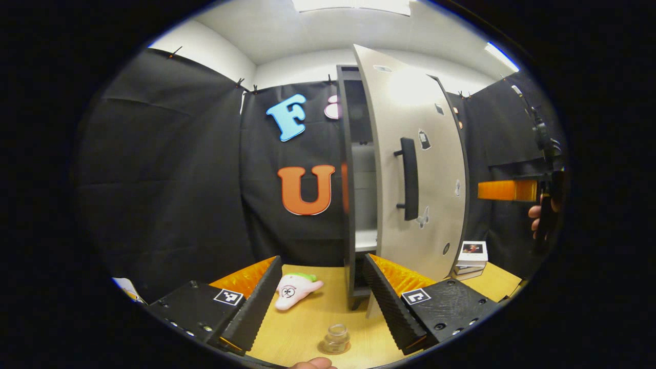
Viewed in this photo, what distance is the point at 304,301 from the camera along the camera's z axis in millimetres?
490

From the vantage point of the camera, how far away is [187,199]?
0.529 meters

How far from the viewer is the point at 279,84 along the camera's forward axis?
90.2 centimetres

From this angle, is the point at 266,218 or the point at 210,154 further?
the point at 266,218

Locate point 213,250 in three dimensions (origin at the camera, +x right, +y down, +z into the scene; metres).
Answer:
(-0.554, 0.355, 0.609)

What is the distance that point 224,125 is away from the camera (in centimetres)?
71.6

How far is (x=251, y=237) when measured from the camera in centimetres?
86.1

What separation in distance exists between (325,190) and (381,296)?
73.9cm

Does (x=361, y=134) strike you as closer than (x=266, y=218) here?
Yes

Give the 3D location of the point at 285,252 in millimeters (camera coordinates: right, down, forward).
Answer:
(-233, 431, 850)

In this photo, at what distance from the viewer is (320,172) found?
830mm

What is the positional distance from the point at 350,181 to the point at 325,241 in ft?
1.823

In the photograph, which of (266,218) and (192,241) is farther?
(266,218)

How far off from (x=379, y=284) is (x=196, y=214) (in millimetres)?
786

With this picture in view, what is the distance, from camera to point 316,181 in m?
0.833

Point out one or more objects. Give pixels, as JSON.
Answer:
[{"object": "round coaster", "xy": [327, 346]}, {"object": "light wooden bench", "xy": [302, 328]}]

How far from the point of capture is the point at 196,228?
55.1cm

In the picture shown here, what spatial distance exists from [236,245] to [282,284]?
0.420 m
